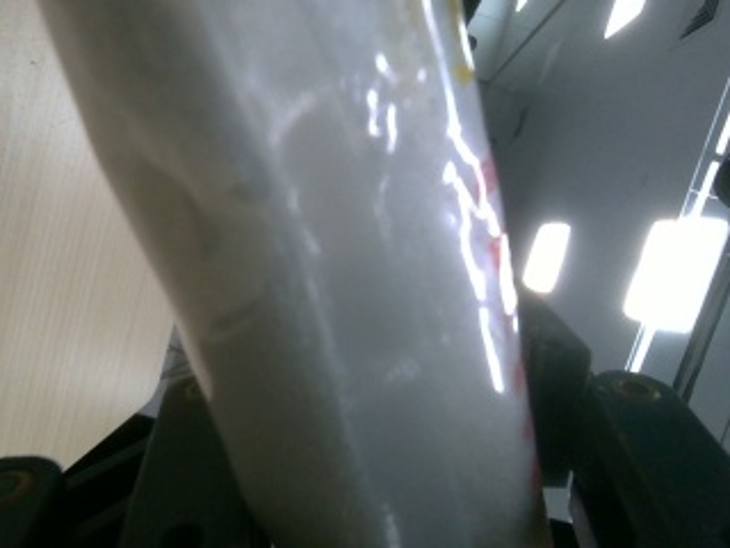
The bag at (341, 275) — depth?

About 5.1 centimeters.

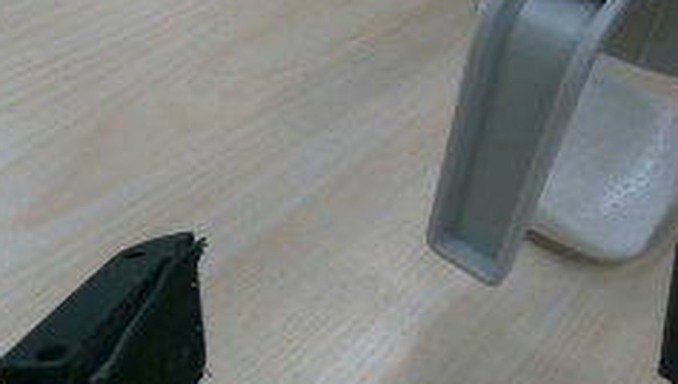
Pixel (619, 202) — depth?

About 19.0 centimeters.

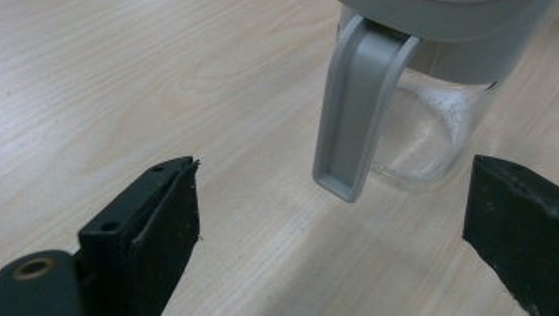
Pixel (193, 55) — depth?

About 25.3 centimeters.

